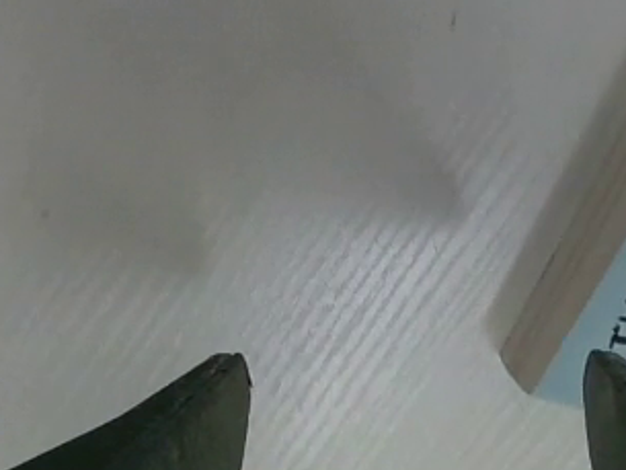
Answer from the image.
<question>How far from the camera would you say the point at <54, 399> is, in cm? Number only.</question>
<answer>17.5</answer>
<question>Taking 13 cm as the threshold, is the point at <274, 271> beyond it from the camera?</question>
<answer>yes</answer>
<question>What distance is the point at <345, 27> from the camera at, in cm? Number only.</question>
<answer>15.5</answer>
